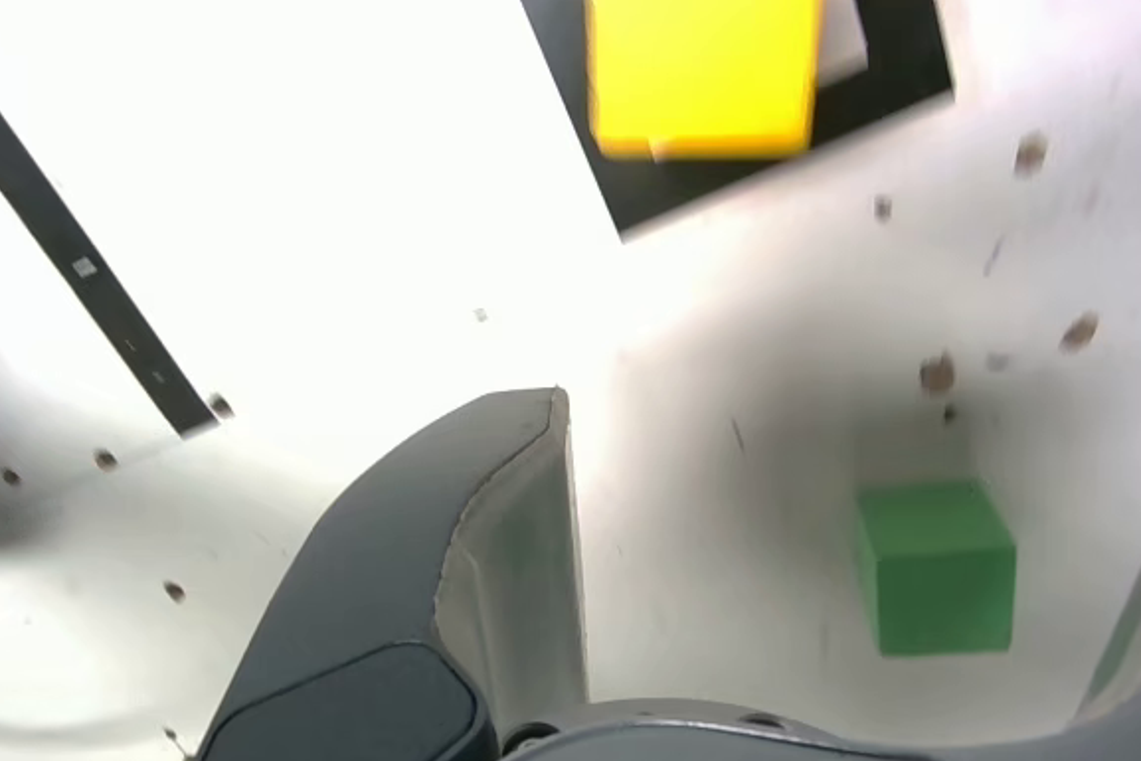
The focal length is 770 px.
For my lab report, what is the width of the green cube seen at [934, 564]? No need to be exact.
approximately 39 millimetres

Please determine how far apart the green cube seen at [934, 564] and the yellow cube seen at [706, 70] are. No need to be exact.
approximately 161 millimetres

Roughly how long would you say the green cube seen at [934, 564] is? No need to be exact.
approximately 56 millimetres

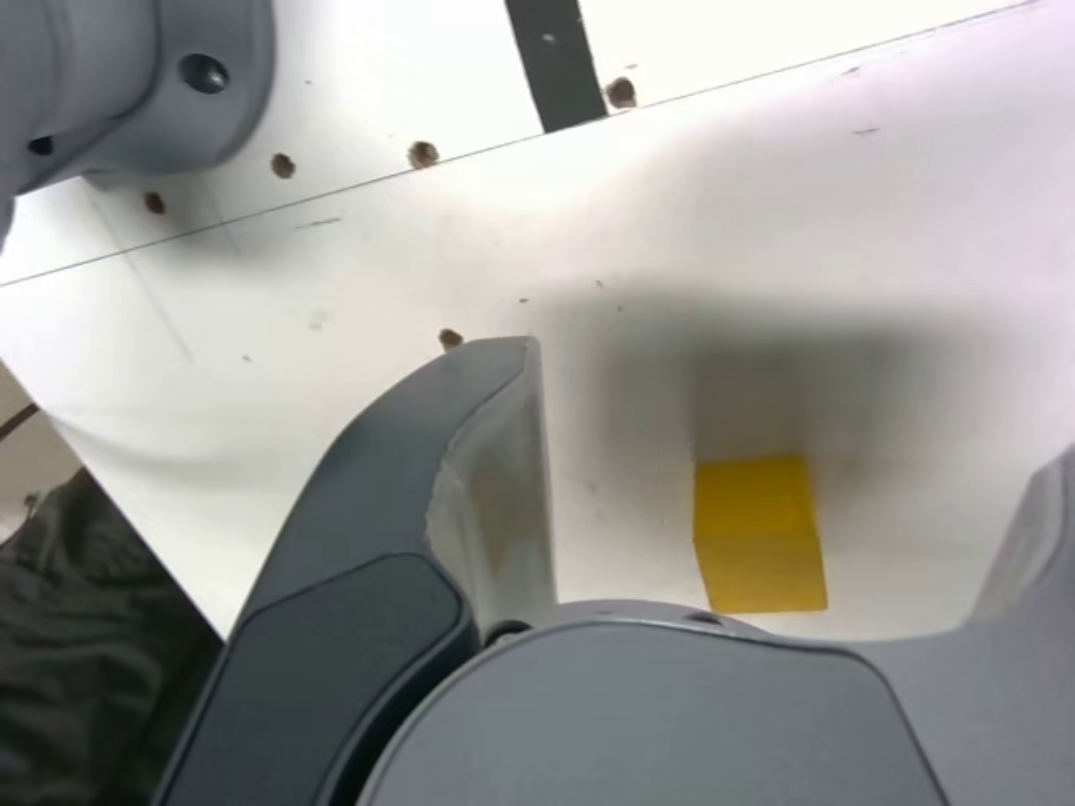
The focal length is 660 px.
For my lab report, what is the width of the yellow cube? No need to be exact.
approximately 40 millimetres

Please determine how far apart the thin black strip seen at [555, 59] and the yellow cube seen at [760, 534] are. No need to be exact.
approximately 161 millimetres

